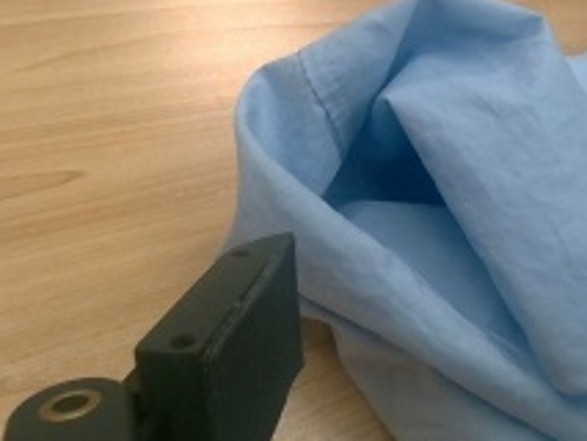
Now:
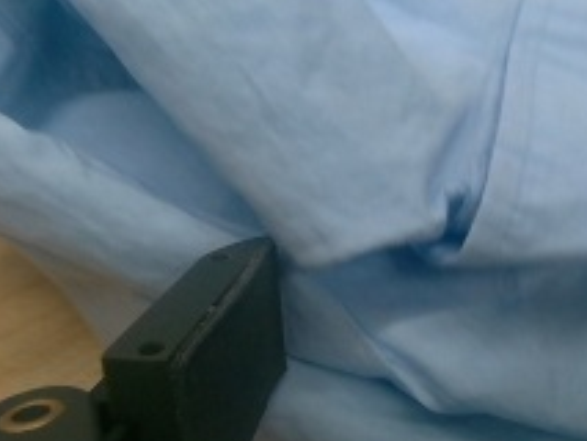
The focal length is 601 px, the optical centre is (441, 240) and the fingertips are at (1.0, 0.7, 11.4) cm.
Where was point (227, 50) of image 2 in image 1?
[541, 205]
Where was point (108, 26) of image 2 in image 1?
[442, 166]
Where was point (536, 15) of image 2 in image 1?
out of view
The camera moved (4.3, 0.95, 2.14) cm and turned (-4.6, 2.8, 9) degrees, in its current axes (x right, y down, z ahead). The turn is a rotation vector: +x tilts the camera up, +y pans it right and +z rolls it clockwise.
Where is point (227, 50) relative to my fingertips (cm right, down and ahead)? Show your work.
Same point in image 1: (541, 205)
Lens distortion: small
Corrected for the turn = (541, 205) rotated by (4.6, -2.8, -9) degrees = (501, 144)
Disparity in x = 501 - 227 = 274 px
Pixels from centre = 501 - 441 = 60 px
Depth = (focal length · move right - pixels from centre · move ahead) / disparity = (601 · 4.3 - 60 · 2.14) / 274 = (2584.3 - 128.4) / 274 = 2455.9 / 274 = 9.0 cm
Right of the camera = (x - centre x) · depth / focal length = (227 - 441) · 9.0 / 601 = -3.2 cm
Down from the camera = (y - centre y) · depth / focal length = (50 - 240) · 9.0 / 601 = -2.8 cm
From the fingertips = (right, down, depth) - fingertips = (-3.2, -2.8, 9.0) - (1.0, 0.7, 11.4) = (-4.2, -3.5, -2.4) cm
Between the fingers? no
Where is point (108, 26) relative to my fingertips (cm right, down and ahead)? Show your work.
Same point in image 1: (442, 166)
Lens distortion: small
Corrected for the turn = (442, 166) rotated by (4.6, -2.8, -9) degrees = (397, 120)
Disparity in x = 397 - 108 = 289 px
Pixels from centre = 397 - 441 = -44 px
Depth = (focal length · move right - pixels from centre · move ahead) / disparity = (601 · 4.3 - (-44) · 2.14) / 289 = (2584.3 - (-94.16)) / 289 = 2678.46 / 289 = 9.3 cm
Right of the camera = (x - centre x) · depth / focal length = (108 - 441) · 9.3 / 601 = -5.2 cm
Down from the camera = (y - centre y) · depth / focal length = (26 - 240) · 9.3 / 601 = -3.3 cm
From the fingertips = (right, down, depth) - fingertips = (-5.2, -3.3, 9.3) - (1.0, 0.7, 11.4) = (-6.2, -4.0, -2.1) cm
Between the fingers? no
